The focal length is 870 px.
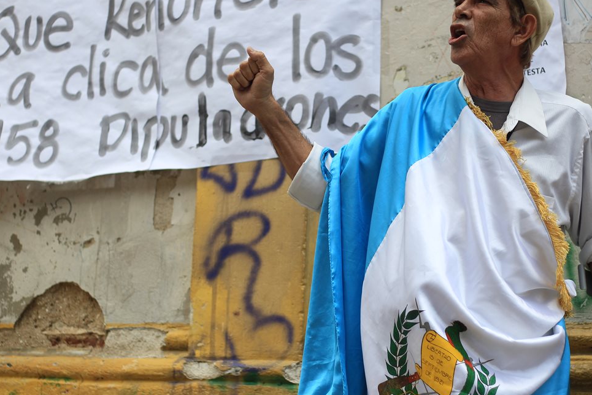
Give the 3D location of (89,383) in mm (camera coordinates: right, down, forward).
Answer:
(-931, 839, 3935)

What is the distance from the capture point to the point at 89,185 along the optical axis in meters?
4.29

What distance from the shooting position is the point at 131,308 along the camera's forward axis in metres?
4.06

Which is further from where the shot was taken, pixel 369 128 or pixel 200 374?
pixel 200 374

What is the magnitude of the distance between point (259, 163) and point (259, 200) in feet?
0.55

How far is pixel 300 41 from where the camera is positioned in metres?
3.81

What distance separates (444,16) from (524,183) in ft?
4.53

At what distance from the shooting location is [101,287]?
4168 millimetres

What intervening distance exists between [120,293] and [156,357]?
0.40 meters

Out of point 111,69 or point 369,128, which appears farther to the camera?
point 111,69

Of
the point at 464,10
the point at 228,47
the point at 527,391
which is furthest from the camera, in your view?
the point at 228,47

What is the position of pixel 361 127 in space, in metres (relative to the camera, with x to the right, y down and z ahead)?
(0.27, -0.29, 3.59)

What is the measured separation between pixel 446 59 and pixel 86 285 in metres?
2.02

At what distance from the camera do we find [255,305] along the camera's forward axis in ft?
12.1

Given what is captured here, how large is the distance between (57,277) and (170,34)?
51.6 inches

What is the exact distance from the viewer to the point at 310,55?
3.77 meters

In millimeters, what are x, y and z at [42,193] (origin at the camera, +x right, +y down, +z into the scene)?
(-1294, -19, 4426)

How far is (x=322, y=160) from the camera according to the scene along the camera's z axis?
2705 mm

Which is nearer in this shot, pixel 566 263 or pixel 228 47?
pixel 566 263

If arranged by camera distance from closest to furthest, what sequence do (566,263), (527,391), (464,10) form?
(527,391) < (464,10) < (566,263)

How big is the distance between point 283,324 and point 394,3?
1.45 meters

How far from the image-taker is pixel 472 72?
8.90 ft

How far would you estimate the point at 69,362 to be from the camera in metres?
4.01
